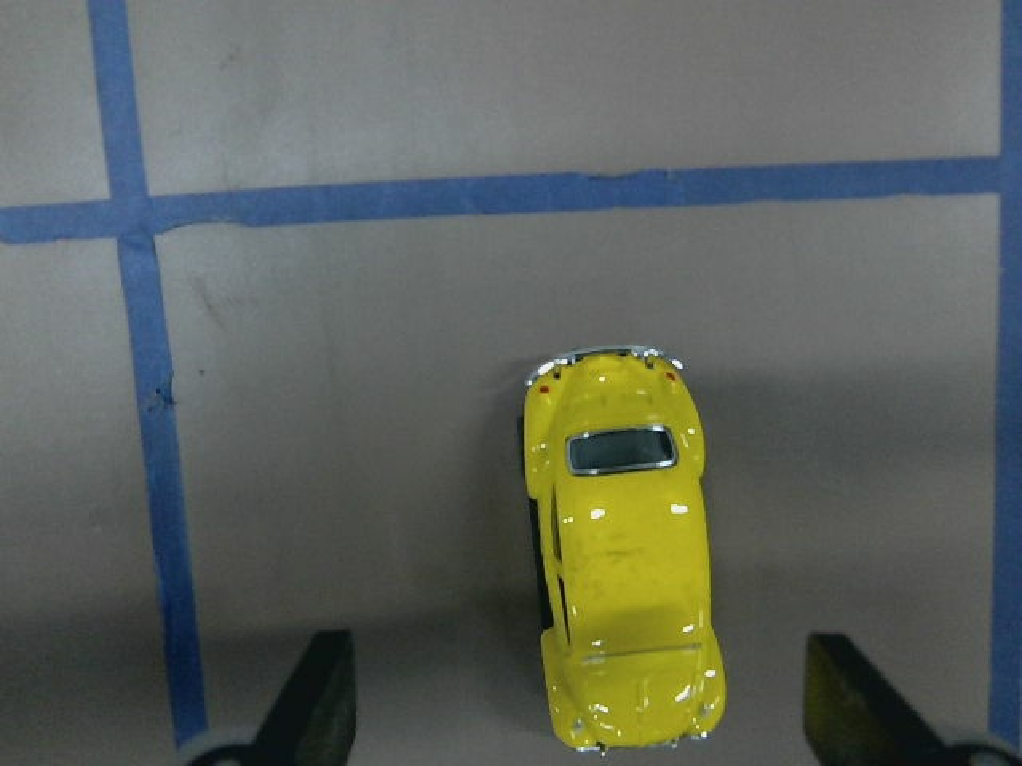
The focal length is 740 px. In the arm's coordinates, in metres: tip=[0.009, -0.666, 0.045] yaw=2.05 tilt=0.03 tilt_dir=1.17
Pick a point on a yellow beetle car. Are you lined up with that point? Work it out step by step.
Yellow beetle car: at (612, 431)
Going straight down, the gripper lands at: (568, 628)
Offset right in the image ≈ 0.011 m
Offset up in the image ≈ 0.045 m
Image right, in the arm's axes = (cos(yaw), sin(yaw)) = (cos(2.05), sin(2.05)) = (-0.461, 0.887)
Image up, in the arm's axes = (-sin(yaw), cos(yaw)) = (-0.887, -0.461)
Move = offset right × image right + offset up × image up = 0.011 × (-0.461, 0.887) + 0.045 × (-0.887, -0.461) = (-0.045, -0.011) m
Goal = tip + move = (0.009, -0.666) + (-0.045, -0.011) = (-0.036, -0.677) m
Distance to move = √((-0.045)² + (-0.011)²) = 0.046 m
Lined up (within 0.02 m)? 0.046 ≥ 0.02, so no
